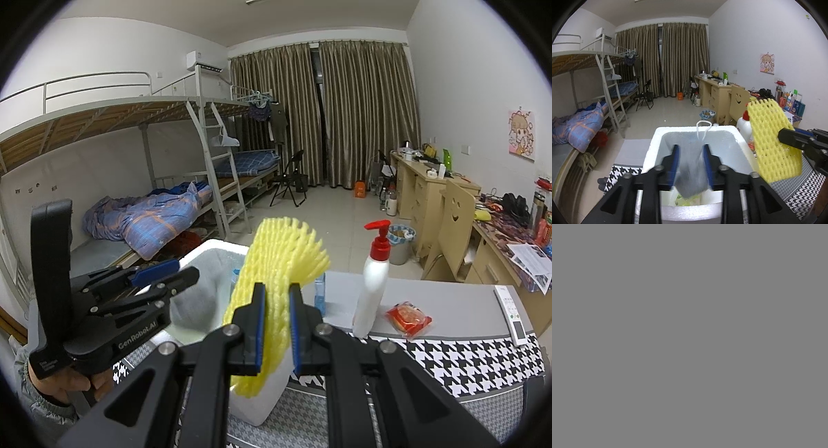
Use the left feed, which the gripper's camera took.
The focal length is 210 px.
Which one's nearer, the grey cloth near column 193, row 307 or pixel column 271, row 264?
pixel column 271, row 264
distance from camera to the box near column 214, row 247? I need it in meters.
0.294m
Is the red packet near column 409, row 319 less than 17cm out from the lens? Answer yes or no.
no
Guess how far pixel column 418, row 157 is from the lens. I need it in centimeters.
203.9cm
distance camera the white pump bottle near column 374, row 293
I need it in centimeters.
25.3cm
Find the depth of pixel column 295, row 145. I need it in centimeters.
347.0cm
